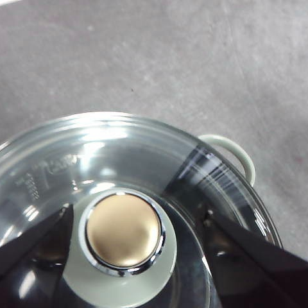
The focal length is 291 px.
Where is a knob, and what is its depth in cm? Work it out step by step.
Position in the image: (122, 232)
Opposite edges: (102, 200), (144, 260)
Size in pixels = √((144 − 102)² + (260 − 200)²) = 73 px
True size ≈ 3.8 cm
Depth = focal length × true size ÷ size in pixels = 291 × 3.8 ÷ 73 = 15.1 cm
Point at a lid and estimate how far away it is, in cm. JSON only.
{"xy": [41, 173], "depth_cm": 24.3}
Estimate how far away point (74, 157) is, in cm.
25.2
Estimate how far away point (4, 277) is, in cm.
7.6
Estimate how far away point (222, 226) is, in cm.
10.5
